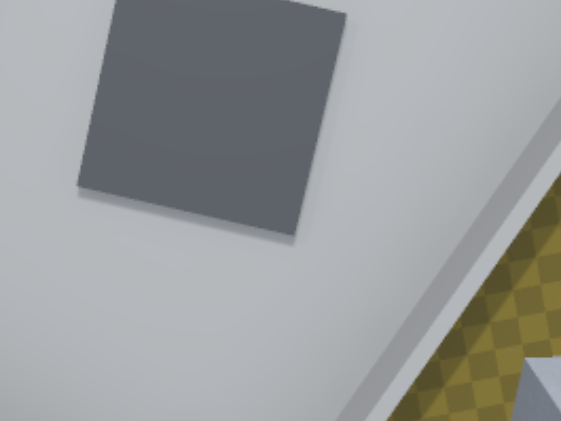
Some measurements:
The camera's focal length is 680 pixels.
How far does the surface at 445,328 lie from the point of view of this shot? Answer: around 17.7 centimetres
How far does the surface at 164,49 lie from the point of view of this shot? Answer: around 18.8 centimetres
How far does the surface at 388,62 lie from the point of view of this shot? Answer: around 19.4 centimetres
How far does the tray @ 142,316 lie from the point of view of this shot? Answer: around 19.3 centimetres
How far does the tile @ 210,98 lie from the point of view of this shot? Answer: around 18.9 centimetres
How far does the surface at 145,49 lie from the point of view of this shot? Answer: around 18.8 centimetres
